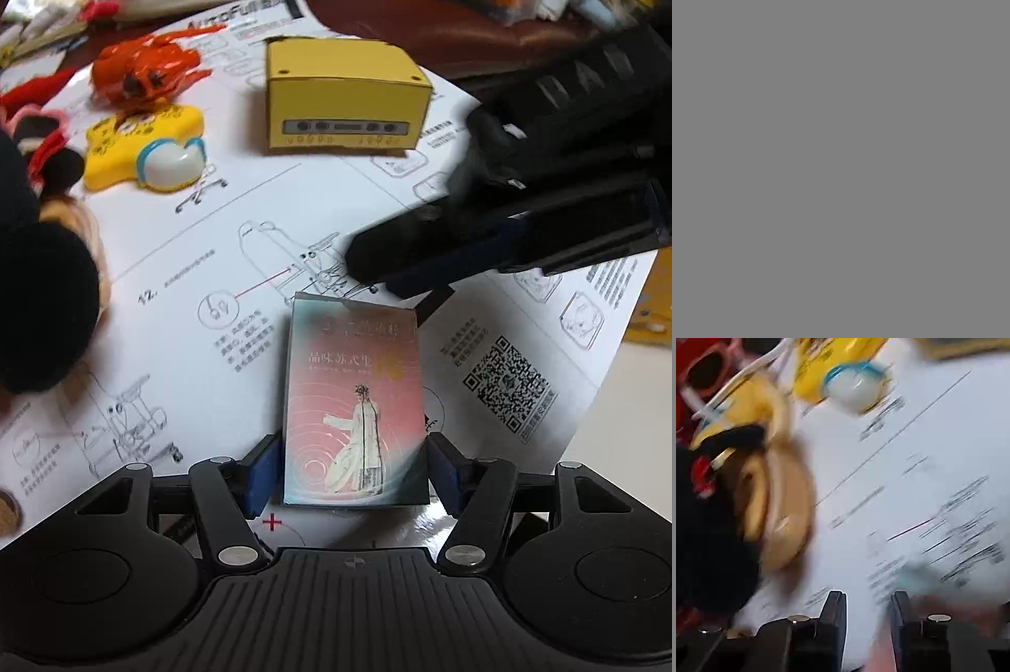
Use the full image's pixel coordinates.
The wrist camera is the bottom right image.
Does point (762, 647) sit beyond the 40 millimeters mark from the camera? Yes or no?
yes

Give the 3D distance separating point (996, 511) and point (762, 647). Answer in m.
~0.149 meters

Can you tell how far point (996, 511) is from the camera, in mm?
It's roughly 194 millimeters from the lens.

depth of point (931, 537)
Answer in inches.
It's about 8.7 inches away.

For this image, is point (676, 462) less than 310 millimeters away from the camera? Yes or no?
yes

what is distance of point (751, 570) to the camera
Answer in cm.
It's roughly 23.8 centimeters from the lens.

